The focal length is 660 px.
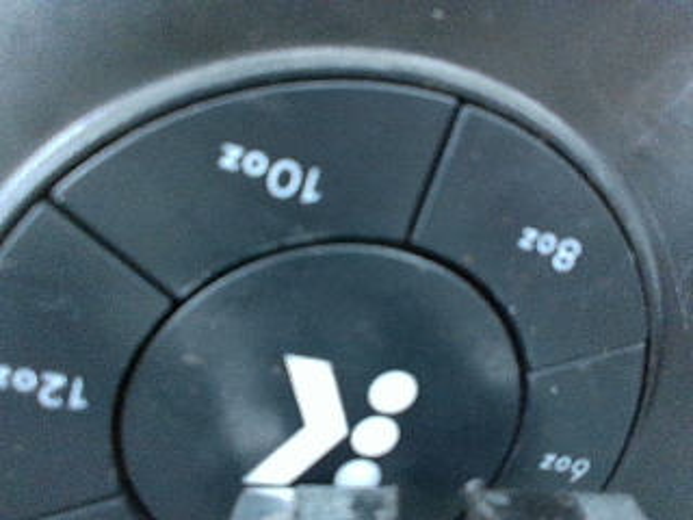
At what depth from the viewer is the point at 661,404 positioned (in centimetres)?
7.2

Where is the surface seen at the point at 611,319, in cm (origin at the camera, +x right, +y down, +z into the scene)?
(2.5, 0.6, 6.5)

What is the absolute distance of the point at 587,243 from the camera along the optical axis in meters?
0.06

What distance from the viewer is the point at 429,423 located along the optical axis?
0.07 metres

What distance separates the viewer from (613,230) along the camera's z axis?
2.42 inches

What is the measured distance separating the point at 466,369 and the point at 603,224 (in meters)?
0.02

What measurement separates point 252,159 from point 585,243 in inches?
1.24

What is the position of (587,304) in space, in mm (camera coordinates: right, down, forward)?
(22, 4, 64)

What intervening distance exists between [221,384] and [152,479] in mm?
12

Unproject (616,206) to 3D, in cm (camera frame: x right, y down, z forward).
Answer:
(2.4, -0.5, 6.1)

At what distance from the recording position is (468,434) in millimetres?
67

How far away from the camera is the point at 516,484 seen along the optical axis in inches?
2.80

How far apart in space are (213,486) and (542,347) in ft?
0.11

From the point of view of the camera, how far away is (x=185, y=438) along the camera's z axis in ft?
0.20

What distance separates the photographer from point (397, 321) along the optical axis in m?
0.06

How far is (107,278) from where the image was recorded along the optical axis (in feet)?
0.17
